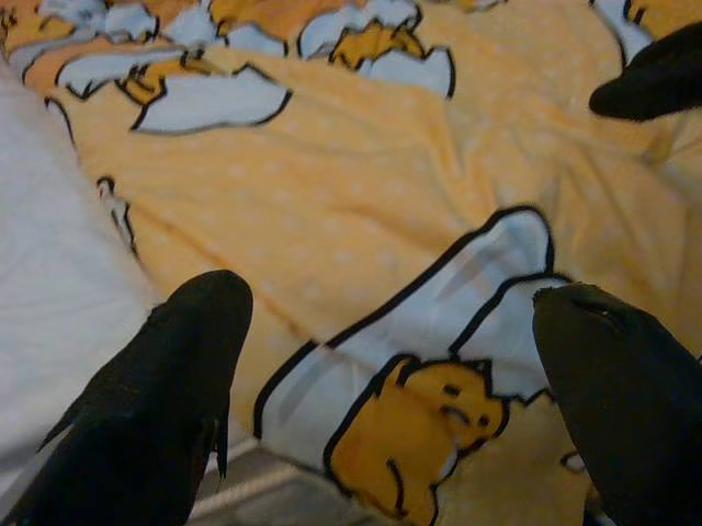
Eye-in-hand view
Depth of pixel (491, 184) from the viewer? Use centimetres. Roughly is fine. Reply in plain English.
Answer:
The camera is separated from pixel (491, 184) by 32 centimetres.
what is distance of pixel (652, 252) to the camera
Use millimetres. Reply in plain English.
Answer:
Relative to the camera, pixel (652, 252) sits at a depth of 302 millimetres.
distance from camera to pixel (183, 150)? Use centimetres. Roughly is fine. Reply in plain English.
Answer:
The estimated depth of pixel (183, 150) from the camera is 34 centimetres.
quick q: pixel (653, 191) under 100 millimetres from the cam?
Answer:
No.
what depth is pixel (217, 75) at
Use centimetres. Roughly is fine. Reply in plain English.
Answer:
Looking through the camera, pixel (217, 75) is about 40 centimetres away.
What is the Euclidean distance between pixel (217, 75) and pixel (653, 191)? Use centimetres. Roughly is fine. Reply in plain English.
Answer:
From pixel (217, 75) to pixel (653, 191) it is 36 centimetres.
